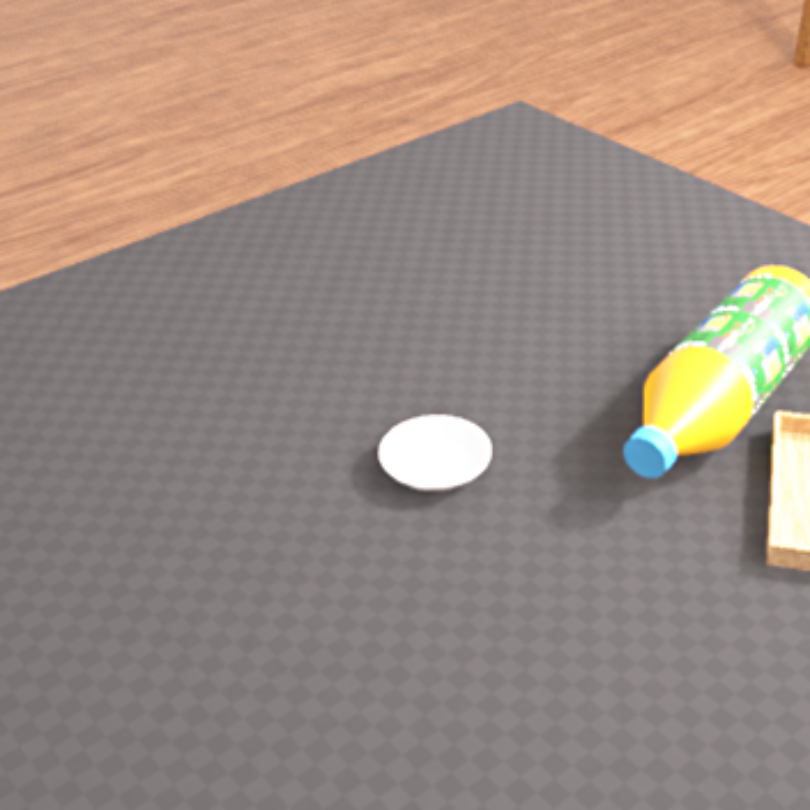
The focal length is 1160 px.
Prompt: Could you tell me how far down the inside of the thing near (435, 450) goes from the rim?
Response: around 0.011 m

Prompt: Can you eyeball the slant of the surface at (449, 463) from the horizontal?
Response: around 0°

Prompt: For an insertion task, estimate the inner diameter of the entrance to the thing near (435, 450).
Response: around 0.070 m

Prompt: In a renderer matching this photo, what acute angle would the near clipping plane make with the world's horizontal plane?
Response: around 53°

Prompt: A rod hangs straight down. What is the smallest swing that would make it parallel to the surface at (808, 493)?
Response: around 90°

